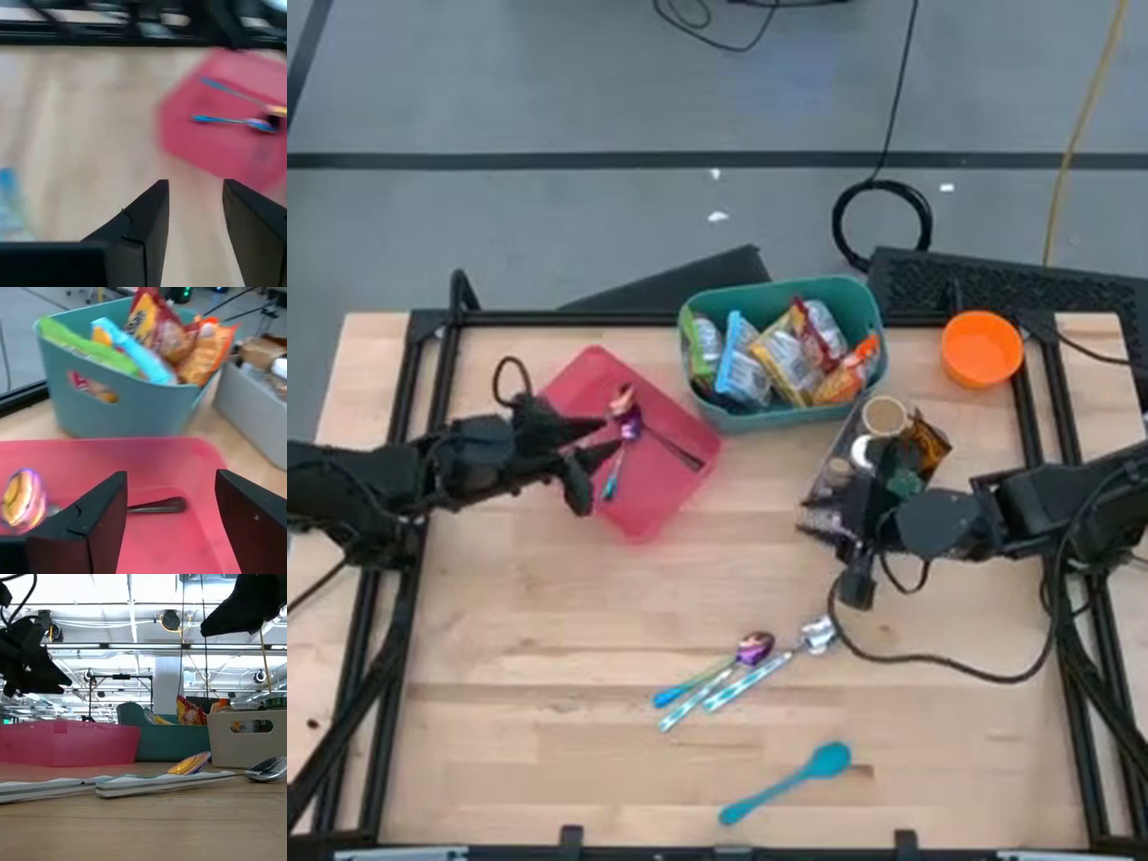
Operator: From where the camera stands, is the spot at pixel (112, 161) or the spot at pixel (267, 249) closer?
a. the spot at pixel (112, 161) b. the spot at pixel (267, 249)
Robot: b
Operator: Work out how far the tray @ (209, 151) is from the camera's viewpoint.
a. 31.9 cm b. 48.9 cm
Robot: a
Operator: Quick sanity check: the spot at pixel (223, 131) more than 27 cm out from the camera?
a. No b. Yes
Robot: b
